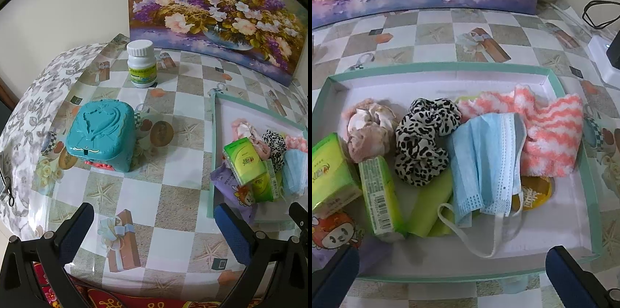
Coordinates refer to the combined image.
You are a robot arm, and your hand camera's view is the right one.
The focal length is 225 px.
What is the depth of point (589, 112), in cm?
25.8
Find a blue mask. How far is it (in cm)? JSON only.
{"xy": [485, 160], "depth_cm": 18.1}
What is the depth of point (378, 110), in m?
0.217
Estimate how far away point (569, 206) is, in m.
0.207
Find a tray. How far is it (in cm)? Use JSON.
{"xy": [591, 194], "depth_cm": 19.2}
